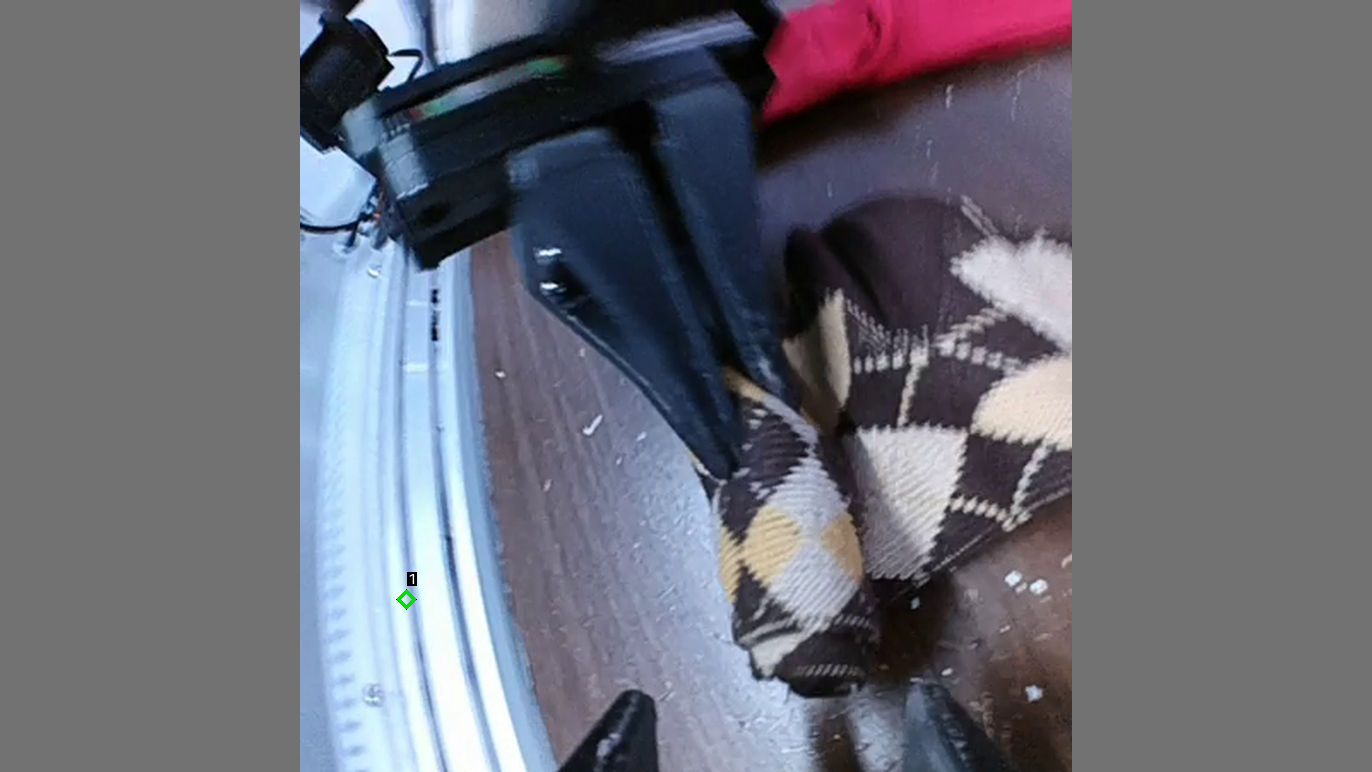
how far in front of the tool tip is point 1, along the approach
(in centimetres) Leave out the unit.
8.8
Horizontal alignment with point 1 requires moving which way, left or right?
left
